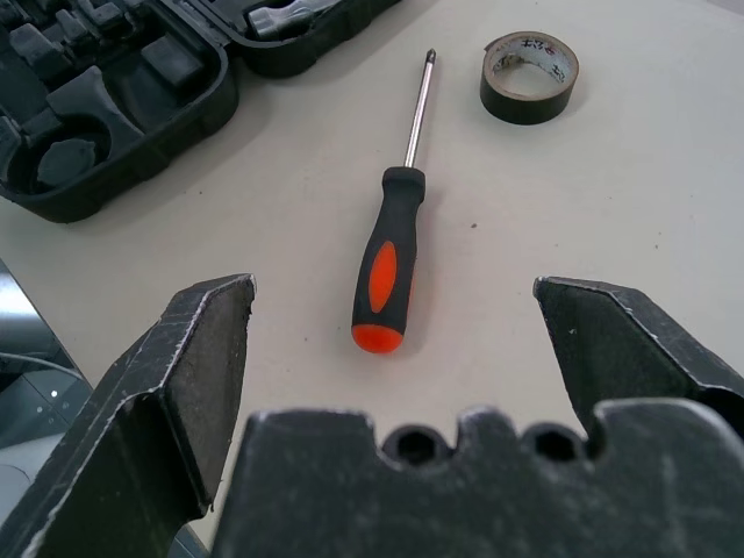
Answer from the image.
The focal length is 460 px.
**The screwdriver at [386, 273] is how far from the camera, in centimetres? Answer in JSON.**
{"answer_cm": 19.6}

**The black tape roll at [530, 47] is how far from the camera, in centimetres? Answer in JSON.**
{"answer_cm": 25.0}

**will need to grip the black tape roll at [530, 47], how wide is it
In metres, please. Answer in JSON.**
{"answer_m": 0.046}

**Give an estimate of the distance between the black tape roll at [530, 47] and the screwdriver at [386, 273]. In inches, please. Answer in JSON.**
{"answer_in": 6.2}

